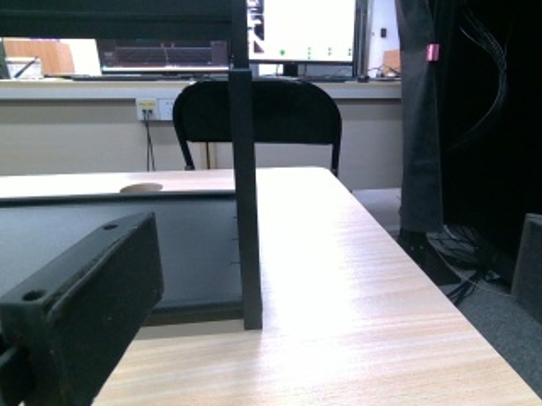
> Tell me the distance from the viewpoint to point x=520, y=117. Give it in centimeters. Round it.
approx. 108 cm
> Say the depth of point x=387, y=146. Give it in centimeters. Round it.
approx. 156 cm
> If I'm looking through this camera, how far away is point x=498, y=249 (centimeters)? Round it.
approx. 122 cm
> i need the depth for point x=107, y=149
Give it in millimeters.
approx. 1535 mm
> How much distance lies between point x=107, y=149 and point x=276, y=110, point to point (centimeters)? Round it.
approx. 89 cm
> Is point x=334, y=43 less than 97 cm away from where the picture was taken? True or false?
false
